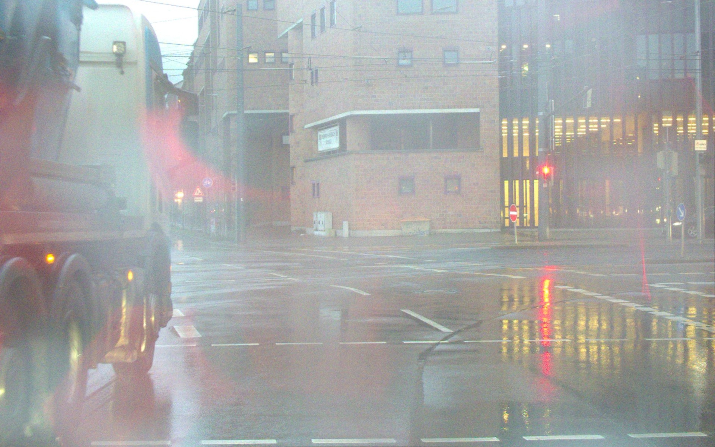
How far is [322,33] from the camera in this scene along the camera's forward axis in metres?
76.1

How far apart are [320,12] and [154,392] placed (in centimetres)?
6749

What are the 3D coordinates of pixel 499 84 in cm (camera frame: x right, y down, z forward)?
(748, -693, 6624)

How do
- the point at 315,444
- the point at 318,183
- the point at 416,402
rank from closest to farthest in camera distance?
the point at 315,444, the point at 416,402, the point at 318,183

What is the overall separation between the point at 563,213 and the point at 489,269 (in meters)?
35.9

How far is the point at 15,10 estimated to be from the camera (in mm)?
6152

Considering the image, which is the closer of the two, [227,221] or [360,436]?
[360,436]

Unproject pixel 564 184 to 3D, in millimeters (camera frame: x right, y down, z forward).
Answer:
(9578, -1578, 58433)

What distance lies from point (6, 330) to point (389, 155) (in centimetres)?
6083

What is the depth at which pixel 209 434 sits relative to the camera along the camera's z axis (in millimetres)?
8100

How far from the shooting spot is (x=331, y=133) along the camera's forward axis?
75453mm

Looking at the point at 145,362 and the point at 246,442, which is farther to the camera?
the point at 145,362

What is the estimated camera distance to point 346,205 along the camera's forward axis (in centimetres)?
7073

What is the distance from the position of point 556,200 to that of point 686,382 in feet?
57.8

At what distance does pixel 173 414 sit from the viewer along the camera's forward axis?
30.9 feet

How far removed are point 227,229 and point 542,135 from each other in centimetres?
2243

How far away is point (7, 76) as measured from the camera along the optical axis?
6159 mm

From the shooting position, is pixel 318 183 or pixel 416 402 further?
pixel 318 183

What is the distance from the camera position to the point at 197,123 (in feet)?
34.4

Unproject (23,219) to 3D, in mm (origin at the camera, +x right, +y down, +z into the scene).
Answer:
(-1595, 1, 6141)

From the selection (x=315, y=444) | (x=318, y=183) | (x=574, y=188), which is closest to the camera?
(x=315, y=444)

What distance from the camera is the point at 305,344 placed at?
1402 centimetres

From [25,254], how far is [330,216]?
218 feet
